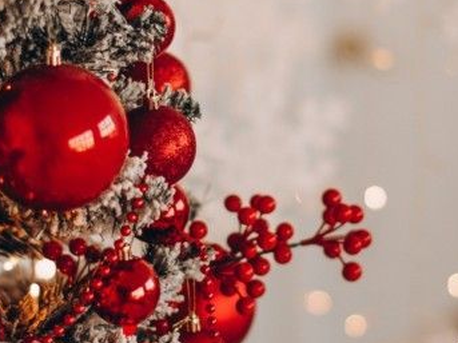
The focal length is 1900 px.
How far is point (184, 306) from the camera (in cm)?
118.8
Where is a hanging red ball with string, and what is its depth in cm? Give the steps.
Pixel: (56, 136)
Opposite edges: (7, 192), (104, 82)
Span in pixels = √((104 − 7)² + (192 − 82)²) = 147 px
Actual span ≈ 8.0 cm
Depth = focal length × actual span / span in pixels = 1900 × 8.0 / 147 = 103.4 cm
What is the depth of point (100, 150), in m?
1.030
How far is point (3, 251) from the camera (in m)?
1.113
